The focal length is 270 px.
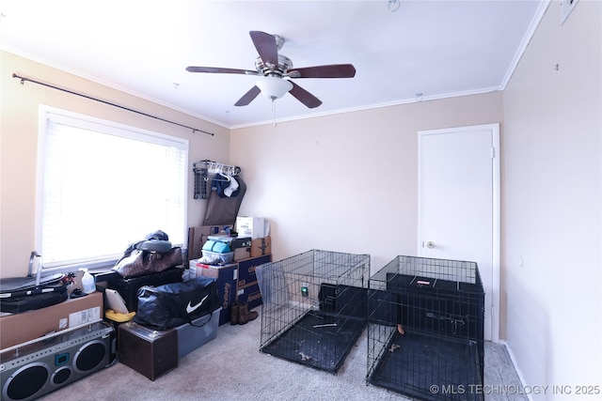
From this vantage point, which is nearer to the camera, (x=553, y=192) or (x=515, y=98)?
(x=553, y=192)

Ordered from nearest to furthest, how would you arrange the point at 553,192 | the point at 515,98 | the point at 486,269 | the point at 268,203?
the point at 553,192 < the point at 515,98 < the point at 486,269 < the point at 268,203

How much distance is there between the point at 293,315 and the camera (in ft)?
11.2

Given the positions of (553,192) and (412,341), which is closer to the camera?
(553,192)

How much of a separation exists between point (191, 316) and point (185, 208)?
1543mm

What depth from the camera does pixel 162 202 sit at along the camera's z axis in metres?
3.36

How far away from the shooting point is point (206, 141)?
153 inches

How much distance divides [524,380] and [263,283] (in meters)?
2.29

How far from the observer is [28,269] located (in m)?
2.29

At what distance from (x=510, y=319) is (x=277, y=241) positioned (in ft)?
8.97

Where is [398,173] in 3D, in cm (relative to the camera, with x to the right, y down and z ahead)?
(115, -32, 317)

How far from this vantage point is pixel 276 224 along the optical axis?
3.93 metres

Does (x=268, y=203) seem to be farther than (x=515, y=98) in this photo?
Yes

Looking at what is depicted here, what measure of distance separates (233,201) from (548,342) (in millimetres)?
3653

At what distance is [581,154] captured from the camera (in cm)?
126

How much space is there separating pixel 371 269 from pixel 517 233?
5.01 feet

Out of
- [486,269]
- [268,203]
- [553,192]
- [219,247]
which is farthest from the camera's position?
[268,203]

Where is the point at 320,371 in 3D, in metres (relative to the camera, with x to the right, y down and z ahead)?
(0.16, 1.45, 2.27)

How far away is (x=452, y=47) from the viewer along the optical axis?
210 cm

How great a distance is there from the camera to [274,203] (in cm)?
396

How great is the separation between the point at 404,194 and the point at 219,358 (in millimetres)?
2566

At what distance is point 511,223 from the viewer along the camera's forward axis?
247cm

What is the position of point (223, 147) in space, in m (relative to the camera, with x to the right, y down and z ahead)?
(-1.22, -0.82, 4.20)
